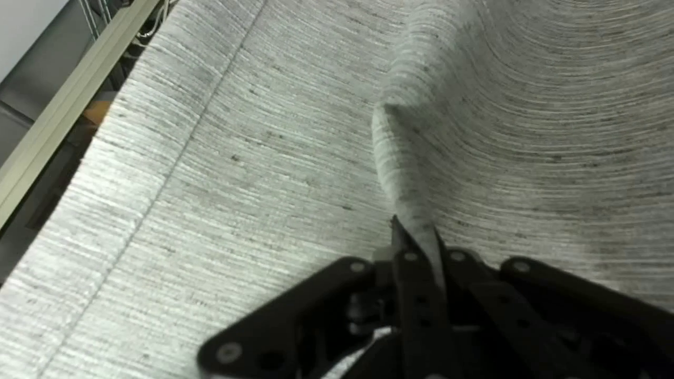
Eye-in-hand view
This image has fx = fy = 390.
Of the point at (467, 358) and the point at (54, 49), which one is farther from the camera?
point at (54, 49)
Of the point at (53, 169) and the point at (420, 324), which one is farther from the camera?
point at (53, 169)
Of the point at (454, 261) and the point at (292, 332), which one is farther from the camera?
point at (454, 261)
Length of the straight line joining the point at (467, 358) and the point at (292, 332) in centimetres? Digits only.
4.1
